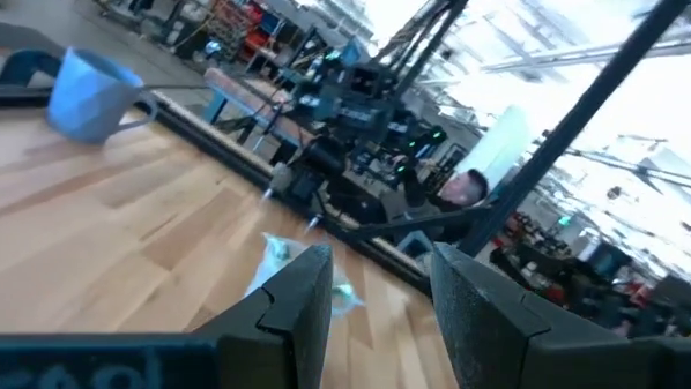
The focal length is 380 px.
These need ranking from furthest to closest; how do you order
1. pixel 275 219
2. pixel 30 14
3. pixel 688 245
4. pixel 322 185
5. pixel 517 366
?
pixel 688 245 > pixel 30 14 > pixel 322 185 > pixel 275 219 > pixel 517 366

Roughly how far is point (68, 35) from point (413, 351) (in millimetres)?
4050

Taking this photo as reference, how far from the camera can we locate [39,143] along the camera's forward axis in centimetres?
43.6

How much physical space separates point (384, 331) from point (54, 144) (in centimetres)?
49.5

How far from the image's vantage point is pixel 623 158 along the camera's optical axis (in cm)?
372.2

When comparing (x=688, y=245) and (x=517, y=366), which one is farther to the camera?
(x=688, y=245)

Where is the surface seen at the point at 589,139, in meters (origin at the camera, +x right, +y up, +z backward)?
(2.556, 0.580, -3.850)

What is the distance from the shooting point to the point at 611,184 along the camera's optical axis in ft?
12.598

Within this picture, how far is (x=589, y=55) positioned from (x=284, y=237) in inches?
153.32

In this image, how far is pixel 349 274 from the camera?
2.149 ft

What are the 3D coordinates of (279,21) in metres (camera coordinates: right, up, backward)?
(-0.798, 2.079, -4.512)

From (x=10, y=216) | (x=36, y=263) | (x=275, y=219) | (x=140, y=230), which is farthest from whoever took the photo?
(x=275, y=219)

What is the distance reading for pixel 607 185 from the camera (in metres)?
3.858

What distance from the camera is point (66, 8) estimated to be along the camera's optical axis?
3881mm

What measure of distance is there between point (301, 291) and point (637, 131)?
4509 mm

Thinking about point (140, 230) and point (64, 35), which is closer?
point (140, 230)

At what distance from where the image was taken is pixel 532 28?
3.721 m

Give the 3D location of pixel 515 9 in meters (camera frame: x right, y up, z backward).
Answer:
(1.691, 1.836, -3.678)

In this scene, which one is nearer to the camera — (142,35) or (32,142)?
(32,142)

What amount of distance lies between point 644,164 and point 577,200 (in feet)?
2.238

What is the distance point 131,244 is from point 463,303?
0.390 metres

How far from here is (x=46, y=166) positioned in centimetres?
40.8

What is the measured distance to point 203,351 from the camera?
0.037 m
